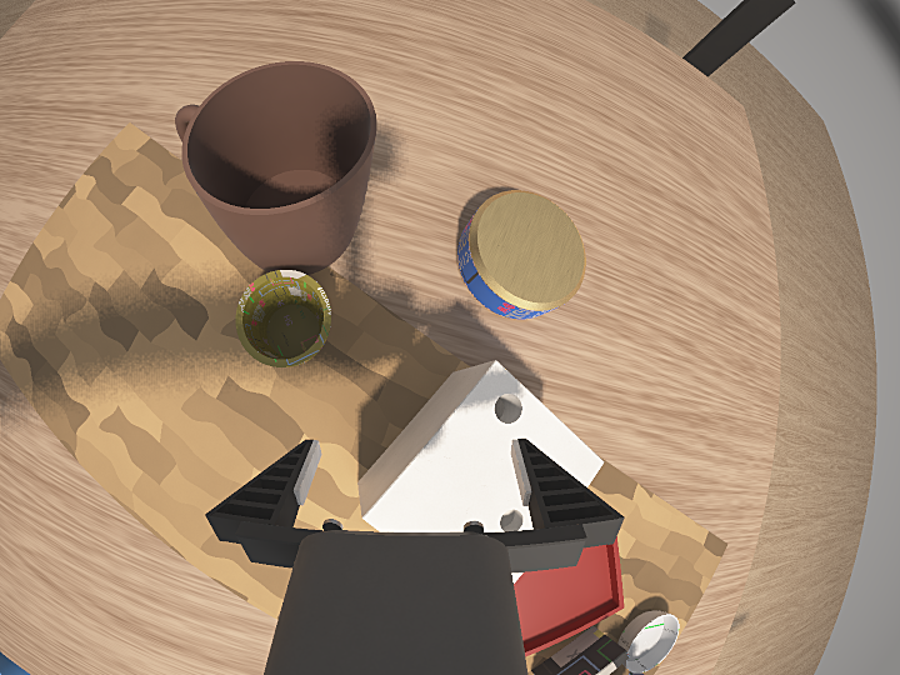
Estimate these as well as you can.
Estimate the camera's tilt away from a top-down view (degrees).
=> approximately 17°
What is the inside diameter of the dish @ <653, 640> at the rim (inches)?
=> approximately 2.4 inches
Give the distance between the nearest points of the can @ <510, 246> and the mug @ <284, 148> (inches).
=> approximately 2.6 inches
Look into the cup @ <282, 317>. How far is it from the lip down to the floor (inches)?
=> approximately 1.6 inches
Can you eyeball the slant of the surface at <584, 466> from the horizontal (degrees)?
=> approximately 0°
